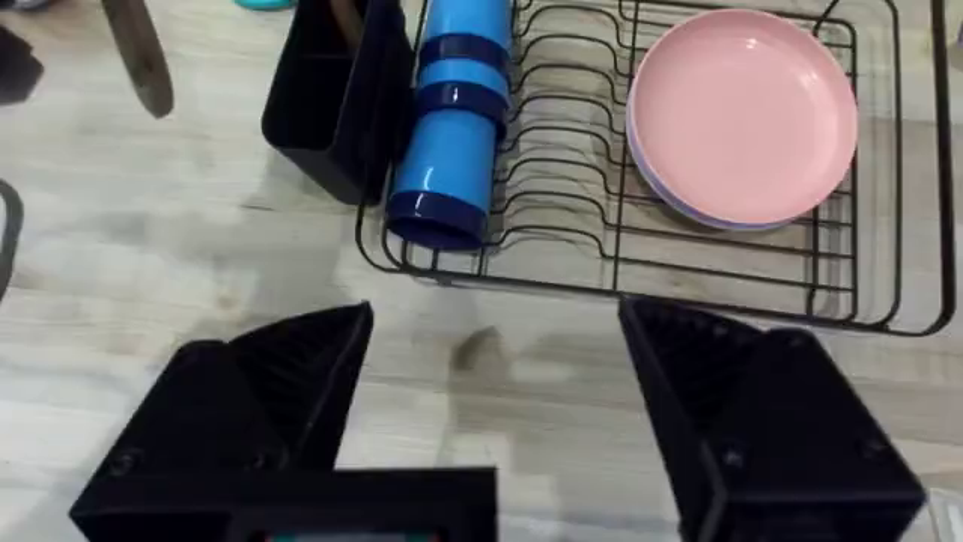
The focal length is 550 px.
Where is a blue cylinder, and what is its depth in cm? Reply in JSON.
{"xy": [453, 121], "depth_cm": 40.0}
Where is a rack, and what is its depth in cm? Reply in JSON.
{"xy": [602, 256], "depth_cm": 46.7}
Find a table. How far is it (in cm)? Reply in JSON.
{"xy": [182, 243], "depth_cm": 47.5}
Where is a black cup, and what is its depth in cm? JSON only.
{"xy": [324, 91], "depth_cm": 40.8}
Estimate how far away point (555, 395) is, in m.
0.446
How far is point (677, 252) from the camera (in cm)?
46.7
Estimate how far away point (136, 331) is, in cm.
46.1
